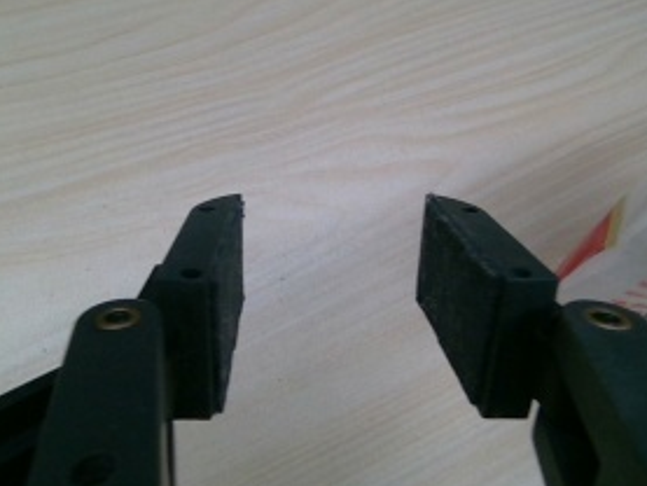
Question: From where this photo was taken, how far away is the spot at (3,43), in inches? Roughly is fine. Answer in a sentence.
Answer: The depth of the spot at (3,43) is 9 in.

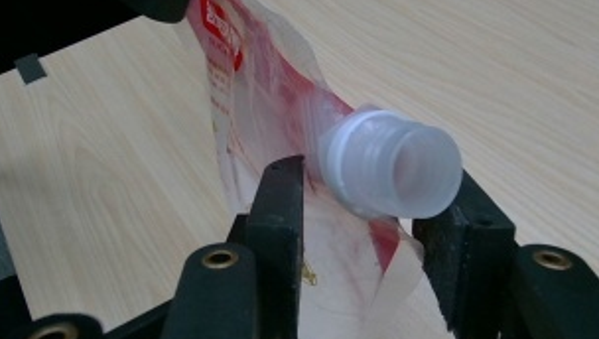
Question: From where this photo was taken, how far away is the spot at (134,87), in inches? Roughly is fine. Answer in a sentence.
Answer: The depth of the spot at (134,87) is 16 in.

